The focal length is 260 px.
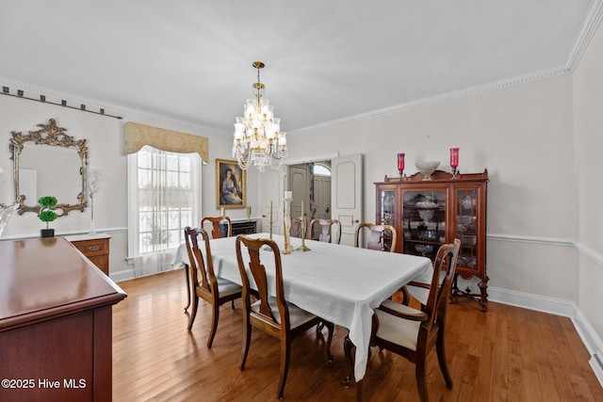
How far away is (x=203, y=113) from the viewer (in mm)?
4133

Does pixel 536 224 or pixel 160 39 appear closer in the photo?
pixel 160 39

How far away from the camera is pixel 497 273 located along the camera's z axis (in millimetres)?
3148

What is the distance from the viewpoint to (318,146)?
488 centimetres

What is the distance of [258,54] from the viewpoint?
246cm

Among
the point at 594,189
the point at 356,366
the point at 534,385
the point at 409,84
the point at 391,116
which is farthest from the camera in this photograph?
the point at 391,116

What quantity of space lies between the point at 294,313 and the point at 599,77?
9.63ft

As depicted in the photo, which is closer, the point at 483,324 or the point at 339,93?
the point at 483,324

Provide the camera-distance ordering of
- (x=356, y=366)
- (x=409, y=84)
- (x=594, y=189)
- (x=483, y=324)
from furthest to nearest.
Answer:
(x=409, y=84) → (x=483, y=324) → (x=594, y=189) → (x=356, y=366)

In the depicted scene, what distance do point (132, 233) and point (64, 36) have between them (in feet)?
8.87

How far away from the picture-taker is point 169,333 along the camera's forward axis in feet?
8.04

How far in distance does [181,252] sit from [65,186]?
6.43 ft

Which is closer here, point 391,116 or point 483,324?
point 483,324

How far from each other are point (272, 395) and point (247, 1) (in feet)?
8.72

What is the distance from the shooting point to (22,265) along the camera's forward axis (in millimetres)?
1355

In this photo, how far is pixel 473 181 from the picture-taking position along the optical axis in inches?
116

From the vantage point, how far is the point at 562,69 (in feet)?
8.95

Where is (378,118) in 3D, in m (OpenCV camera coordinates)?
(1.20, -1.29, 4.09)

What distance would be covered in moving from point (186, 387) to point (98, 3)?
2.72m

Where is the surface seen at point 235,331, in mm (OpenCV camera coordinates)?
(-630, 1242, 2486)

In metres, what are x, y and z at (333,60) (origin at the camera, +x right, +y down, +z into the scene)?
(0.31, -1.38, 2.58)

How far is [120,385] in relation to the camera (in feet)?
5.85

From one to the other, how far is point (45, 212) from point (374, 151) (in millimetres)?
4230
